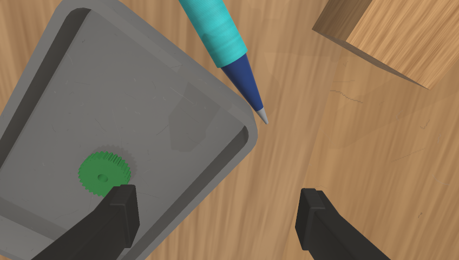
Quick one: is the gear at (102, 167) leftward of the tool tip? Yes.
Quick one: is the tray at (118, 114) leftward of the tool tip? Yes.
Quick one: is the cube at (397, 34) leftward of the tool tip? No.
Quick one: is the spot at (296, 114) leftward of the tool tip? No.
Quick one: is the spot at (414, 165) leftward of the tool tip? No.
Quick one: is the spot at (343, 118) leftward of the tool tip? No.
